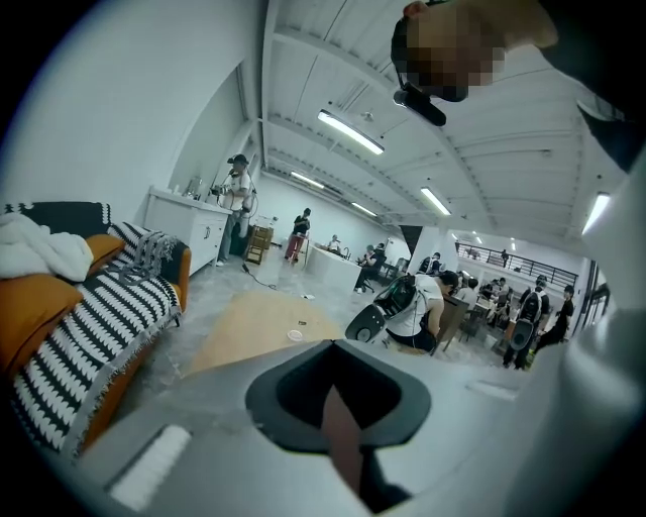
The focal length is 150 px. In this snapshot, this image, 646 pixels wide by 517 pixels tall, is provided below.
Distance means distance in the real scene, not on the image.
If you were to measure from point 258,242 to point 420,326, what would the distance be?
9.393 feet

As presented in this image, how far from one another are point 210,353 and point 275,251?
14.340 ft

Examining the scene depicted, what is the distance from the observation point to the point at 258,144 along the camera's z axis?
3.25m

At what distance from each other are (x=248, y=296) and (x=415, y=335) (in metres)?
1.31

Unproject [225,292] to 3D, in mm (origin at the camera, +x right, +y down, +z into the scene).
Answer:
(-1011, 292, 1386)

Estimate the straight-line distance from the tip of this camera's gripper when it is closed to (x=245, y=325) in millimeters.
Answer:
461

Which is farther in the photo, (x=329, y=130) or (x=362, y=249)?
(x=362, y=249)

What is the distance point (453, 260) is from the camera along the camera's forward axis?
3961mm

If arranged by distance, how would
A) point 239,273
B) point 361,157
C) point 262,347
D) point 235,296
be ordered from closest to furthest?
point 262,347 → point 235,296 → point 239,273 → point 361,157

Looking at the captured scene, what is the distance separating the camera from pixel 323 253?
10.701 feet

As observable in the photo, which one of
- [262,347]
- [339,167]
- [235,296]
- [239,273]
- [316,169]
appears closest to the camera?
[262,347]

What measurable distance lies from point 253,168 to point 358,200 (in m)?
3.33

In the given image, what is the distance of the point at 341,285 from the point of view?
306.3 cm

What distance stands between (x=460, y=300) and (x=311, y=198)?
443.8 centimetres

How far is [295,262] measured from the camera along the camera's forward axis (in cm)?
415.5

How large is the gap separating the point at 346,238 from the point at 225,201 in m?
3.59

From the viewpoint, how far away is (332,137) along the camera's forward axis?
103.68 inches

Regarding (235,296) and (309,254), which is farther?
(309,254)

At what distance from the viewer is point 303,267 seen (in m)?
3.88

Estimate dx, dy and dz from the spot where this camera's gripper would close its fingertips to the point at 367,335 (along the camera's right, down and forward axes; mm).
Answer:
(344, 546, 1073)

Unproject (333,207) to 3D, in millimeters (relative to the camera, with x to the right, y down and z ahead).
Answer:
(256, -1752, 4623)

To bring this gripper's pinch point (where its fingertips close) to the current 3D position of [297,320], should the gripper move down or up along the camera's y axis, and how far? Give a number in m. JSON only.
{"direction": "down", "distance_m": 0.182}

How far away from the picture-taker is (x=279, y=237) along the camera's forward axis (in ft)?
15.06

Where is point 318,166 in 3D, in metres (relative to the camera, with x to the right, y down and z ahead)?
(-0.203, -2.862, 4.057)

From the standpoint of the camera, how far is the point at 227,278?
5.571ft

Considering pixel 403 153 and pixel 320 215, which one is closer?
pixel 403 153

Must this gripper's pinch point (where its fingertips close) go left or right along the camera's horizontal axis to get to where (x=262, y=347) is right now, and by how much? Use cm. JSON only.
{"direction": "left", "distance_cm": 18.6}
